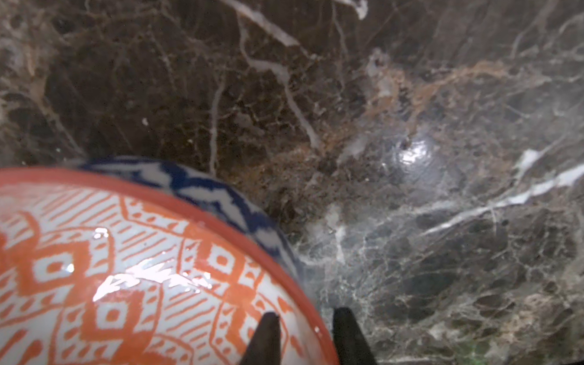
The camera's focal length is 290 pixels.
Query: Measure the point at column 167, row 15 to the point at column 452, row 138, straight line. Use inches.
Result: 4.2 in
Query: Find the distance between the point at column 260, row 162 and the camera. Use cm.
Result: 11.3 cm
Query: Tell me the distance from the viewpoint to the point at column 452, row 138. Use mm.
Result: 104 mm
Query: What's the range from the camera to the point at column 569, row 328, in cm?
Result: 14.0 cm
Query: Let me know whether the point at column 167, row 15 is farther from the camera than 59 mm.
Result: yep
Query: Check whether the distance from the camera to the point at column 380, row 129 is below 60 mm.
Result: nope
